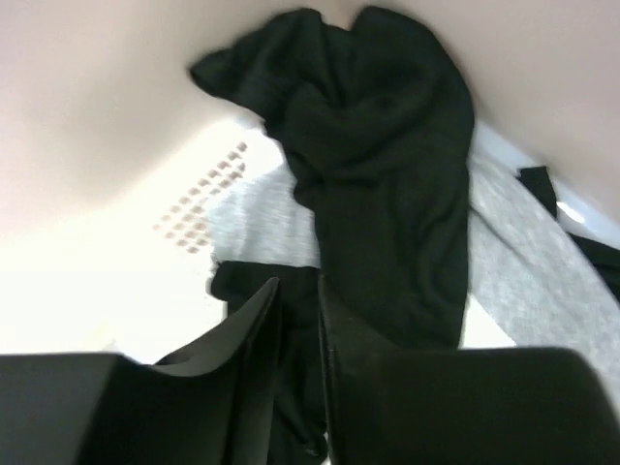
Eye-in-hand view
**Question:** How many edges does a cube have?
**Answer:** Twelve edges

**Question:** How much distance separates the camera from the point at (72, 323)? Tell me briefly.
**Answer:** Somewhere near 35.8 cm.

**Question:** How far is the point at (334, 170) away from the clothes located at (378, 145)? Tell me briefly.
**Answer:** Roughly 2.9 cm in a straight line.

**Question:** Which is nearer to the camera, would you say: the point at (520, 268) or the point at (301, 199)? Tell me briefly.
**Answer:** the point at (520, 268)

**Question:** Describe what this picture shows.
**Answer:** A dark two-jawed gripper is above pieces of black and grey fabric lying in a pale container with small holes in part of it.

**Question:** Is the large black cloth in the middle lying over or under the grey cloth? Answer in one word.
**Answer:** Over

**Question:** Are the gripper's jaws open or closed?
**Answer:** The gripper looks nearly closed, with only a narrow gap between its jaws.

